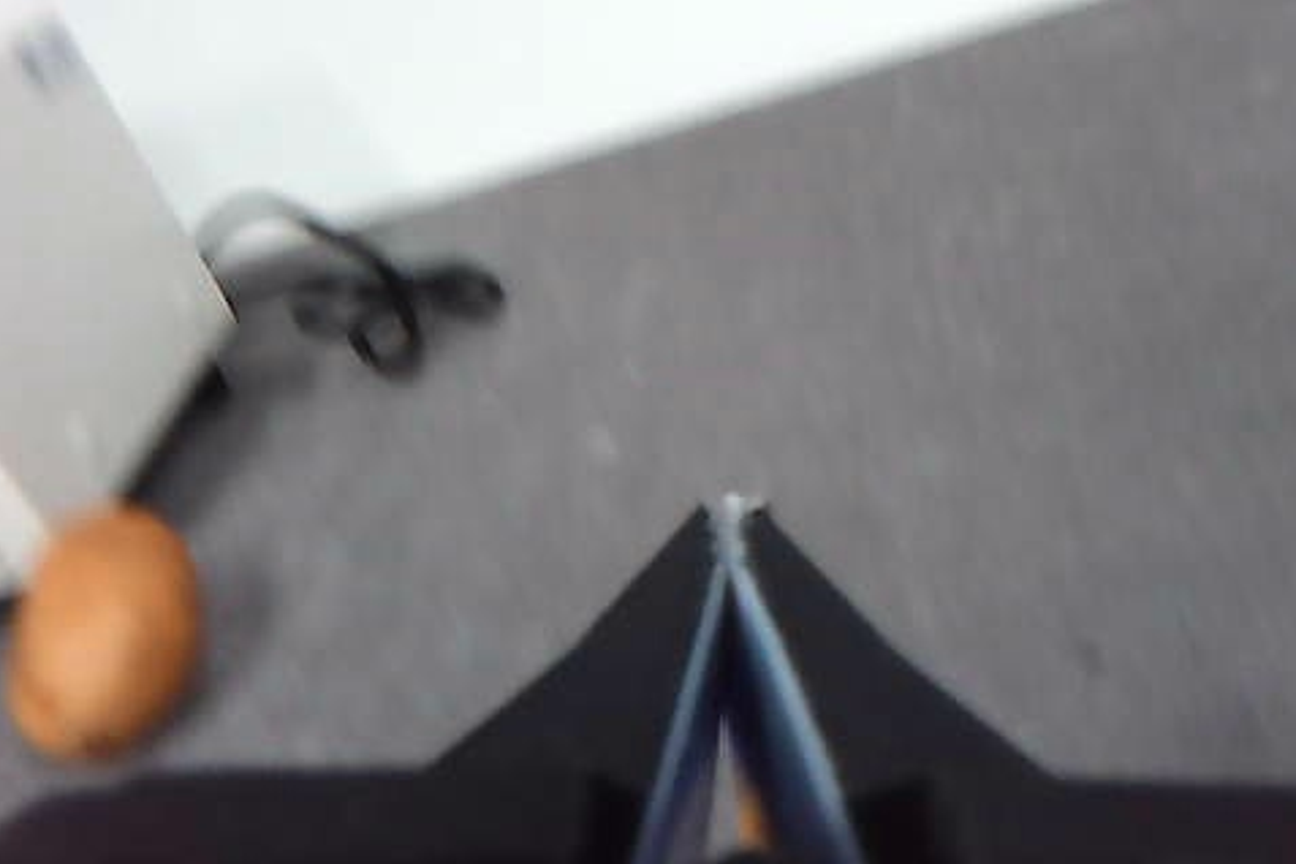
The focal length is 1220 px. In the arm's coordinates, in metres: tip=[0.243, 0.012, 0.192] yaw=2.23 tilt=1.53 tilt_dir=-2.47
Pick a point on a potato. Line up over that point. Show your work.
Potato: pixel (104, 631)
Going straight down, the gripper lands: below the image
Offset right in the image ≈ -0.247 m
Offset up in the image ≈ 0.212 m
Image right, in the arm's axes = (cos(yaw), sin(yaw)) = (cos(2.23), sin(2.23)) = (-0.612, 0.790)
Image up, in the arm's axes = (-sin(yaw), cos(yaw)) = (-0.790, -0.612)
Move = offset right × image right + offset up × image up = -0.247 × (-0.612, 0.790) + 0.212 × (-0.790, -0.612) = (-0.016, -0.325) m
New position = tip + move = (0.243, 0.012) + (-0.016, -0.325) = (0.227, -0.313) m
Length of the move = √((-0.016)² + (-0.325)²) = 0.325 m
Lined up before moving (within 0.02 m)? 0.325 ≥ 0.02, so no
